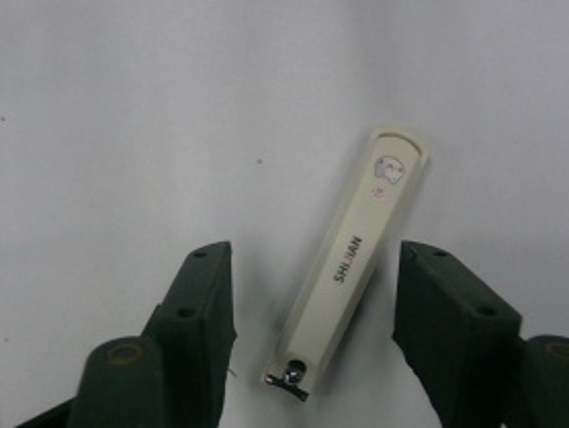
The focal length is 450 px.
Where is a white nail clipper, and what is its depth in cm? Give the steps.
Pixel: (381, 187)
Opposite edges: (287, 390), (406, 134)
Apparent span = sqrt((406 - 287)^2 + (390 - 134)^2) = 282 px
True span ≈ 6.8 cm
Depth = focal length * true span / apparent span = 450 * 6.8 / 282 = 10.9 cm
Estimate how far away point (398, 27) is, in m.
0.121
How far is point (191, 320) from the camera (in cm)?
6.8
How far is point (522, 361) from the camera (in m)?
0.065
